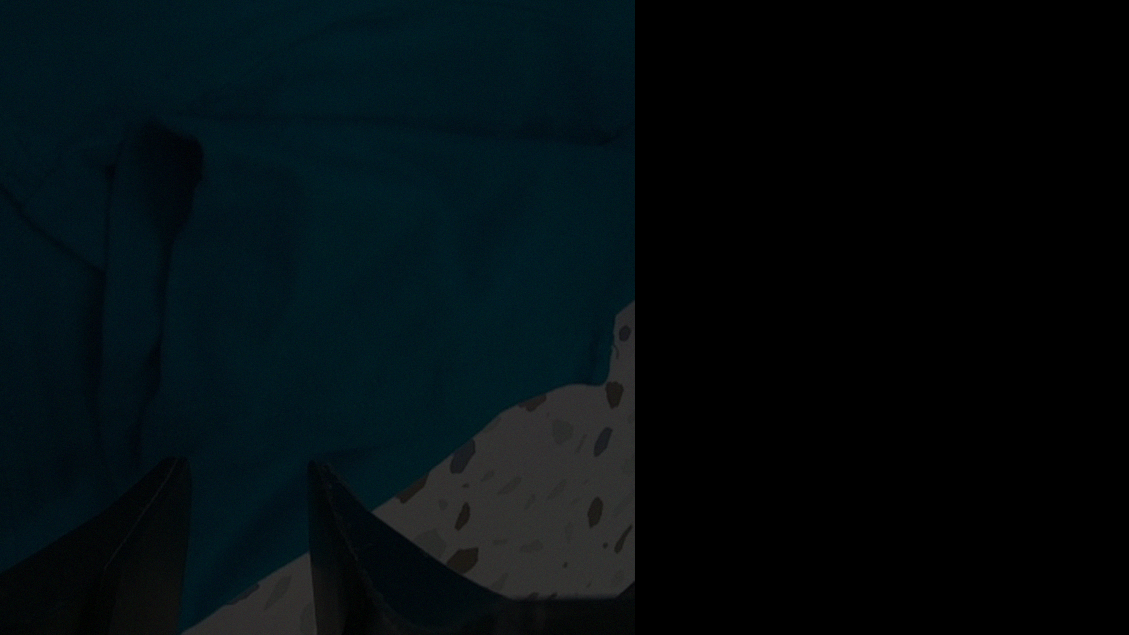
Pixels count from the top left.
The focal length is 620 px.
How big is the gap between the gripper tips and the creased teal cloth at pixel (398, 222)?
I'd put it at 79 mm.
